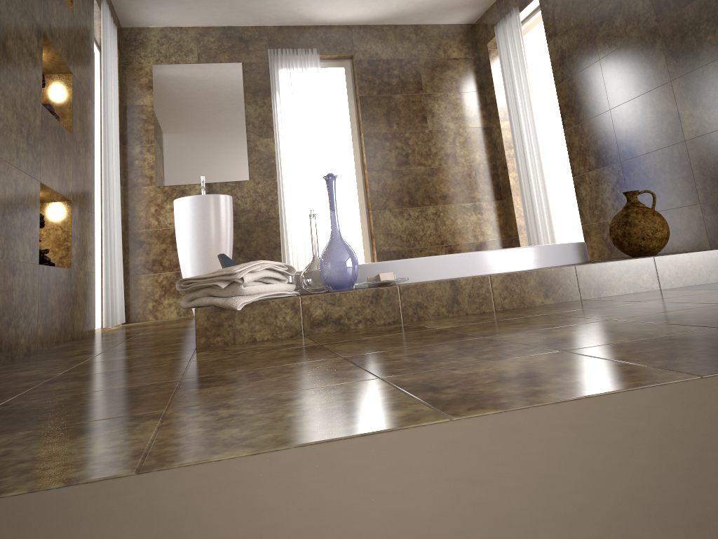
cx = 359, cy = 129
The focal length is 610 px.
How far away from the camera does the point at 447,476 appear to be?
499 millimetres

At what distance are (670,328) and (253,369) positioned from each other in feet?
2.79

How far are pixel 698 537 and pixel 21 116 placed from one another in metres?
2.63

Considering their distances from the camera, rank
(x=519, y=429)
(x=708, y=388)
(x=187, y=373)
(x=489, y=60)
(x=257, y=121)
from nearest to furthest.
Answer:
(x=519, y=429)
(x=708, y=388)
(x=187, y=373)
(x=257, y=121)
(x=489, y=60)

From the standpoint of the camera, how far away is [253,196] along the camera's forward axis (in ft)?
17.1

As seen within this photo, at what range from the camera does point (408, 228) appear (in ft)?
17.8

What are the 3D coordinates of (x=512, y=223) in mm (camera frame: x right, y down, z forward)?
(1397, 848, 5500)

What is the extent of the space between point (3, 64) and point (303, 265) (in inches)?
129

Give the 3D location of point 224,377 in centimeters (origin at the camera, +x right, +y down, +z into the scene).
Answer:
(-26, 49, 119)

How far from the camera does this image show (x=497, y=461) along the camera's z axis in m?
0.52

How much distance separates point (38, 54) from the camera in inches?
107

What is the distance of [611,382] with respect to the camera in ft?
2.56

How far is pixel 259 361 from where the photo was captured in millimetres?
1404

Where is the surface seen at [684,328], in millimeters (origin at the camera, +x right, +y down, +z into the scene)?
(636, 388, 1183)

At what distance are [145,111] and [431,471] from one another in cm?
506

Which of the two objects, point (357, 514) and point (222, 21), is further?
point (222, 21)

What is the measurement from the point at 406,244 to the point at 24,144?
3.54 m

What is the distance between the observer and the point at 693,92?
3.35 m

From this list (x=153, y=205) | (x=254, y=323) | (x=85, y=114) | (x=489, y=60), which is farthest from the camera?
(x=489, y=60)

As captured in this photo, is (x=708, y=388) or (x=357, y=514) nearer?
(x=357, y=514)

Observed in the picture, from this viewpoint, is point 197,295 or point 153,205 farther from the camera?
point 153,205

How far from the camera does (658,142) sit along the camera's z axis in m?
3.63

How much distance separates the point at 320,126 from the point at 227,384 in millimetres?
4392
